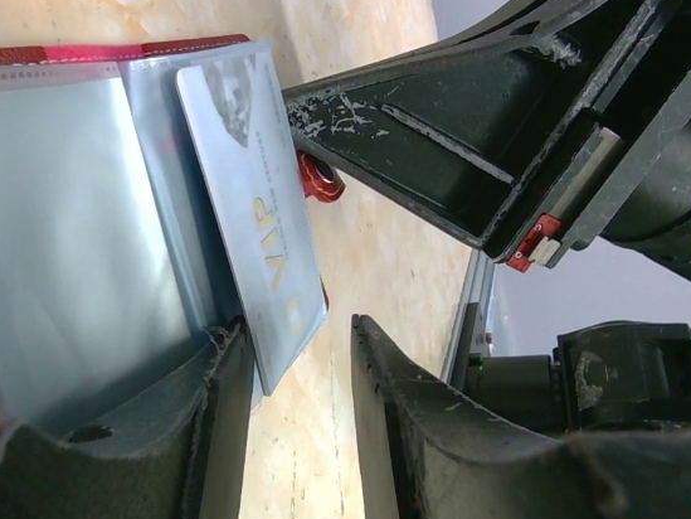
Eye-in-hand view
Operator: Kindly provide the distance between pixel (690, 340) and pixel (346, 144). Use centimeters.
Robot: Approx. 30.3 cm
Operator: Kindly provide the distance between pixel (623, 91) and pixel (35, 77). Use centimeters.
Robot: Approx. 16.1 cm
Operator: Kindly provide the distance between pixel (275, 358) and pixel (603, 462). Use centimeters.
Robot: Approx. 12.2 cm
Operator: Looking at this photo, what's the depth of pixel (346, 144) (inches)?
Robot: Approx. 6.9 in
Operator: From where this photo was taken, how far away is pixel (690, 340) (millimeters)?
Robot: Approx. 364 mm
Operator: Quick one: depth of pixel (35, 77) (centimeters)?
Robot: Approx. 8.8 cm
